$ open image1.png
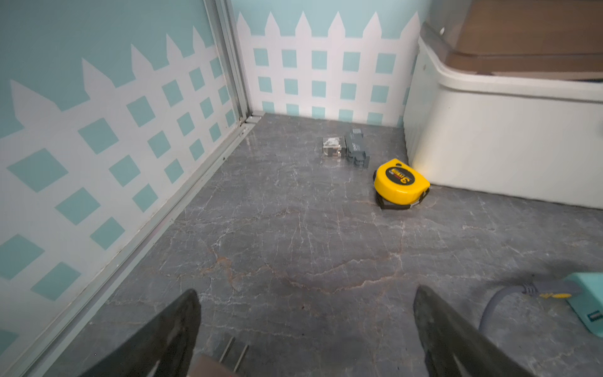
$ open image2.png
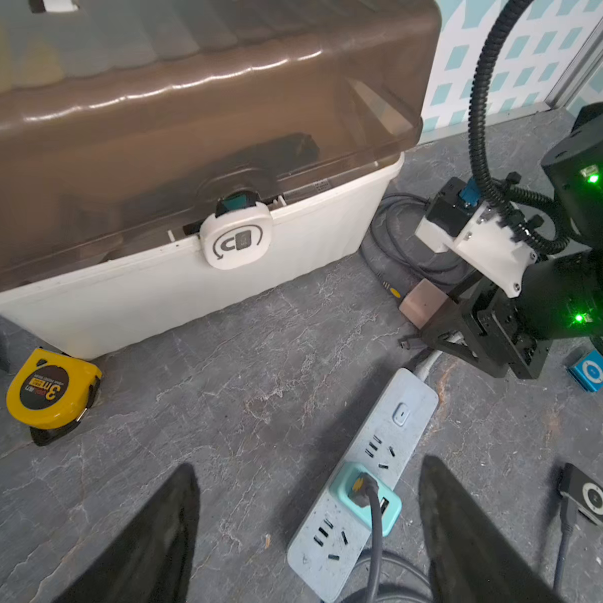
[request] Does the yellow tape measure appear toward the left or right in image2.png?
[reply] Left.
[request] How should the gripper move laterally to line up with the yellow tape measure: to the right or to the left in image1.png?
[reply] Right.
